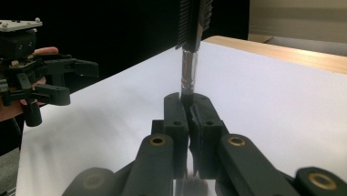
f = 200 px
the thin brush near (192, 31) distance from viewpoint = 7.4 cm.
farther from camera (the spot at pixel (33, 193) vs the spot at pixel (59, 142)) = The spot at pixel (59, 142).
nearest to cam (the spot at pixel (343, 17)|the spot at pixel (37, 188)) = The spot at pixel (37, 188).
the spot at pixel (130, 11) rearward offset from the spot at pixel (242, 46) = 30.3 cm.
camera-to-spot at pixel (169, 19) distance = 97.8 cm.
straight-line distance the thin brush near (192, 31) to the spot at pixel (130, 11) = 87.6 cm.
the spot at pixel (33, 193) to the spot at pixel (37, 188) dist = 0.8 cm.
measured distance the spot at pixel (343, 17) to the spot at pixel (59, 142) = 153.3 cm.
